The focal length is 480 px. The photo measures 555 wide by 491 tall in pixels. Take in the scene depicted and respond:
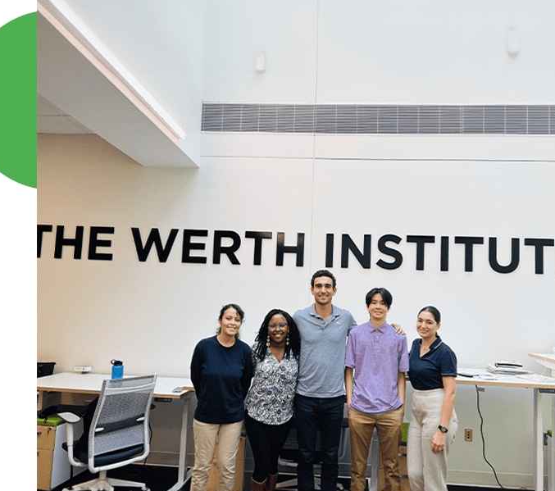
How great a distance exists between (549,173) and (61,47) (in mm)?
4385

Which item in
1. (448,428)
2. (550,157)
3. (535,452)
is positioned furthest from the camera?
(550,157)

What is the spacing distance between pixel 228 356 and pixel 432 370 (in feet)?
4.55

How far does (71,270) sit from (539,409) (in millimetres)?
4552

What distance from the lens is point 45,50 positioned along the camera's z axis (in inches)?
106

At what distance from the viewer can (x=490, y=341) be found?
182 inches

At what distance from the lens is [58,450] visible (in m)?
4.06

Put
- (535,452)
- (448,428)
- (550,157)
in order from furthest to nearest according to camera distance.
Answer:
(550,157)
(535,452)
(448,428)

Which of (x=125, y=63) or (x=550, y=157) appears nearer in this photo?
(x=125, y=63)

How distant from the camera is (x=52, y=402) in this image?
4.84 m

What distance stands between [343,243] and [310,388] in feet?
5.99

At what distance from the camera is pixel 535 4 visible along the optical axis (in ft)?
16.1

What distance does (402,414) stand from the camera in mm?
3305

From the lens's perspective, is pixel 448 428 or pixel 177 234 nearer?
pixel 448 428

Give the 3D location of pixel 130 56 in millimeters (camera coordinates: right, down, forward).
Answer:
(-1010, -1298, 3339)

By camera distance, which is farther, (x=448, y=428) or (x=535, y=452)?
(x=535, y=452)

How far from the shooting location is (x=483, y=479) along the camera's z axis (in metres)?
4.46

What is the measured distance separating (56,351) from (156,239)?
1544 mm

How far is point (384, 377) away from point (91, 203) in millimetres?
3510

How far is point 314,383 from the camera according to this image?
11.0ft

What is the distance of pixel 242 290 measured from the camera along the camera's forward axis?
4887 mm

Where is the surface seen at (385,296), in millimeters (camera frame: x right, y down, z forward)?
(761, 358, 3386)

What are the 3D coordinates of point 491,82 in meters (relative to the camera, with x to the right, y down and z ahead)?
(2.17, -1.65, 4.89)
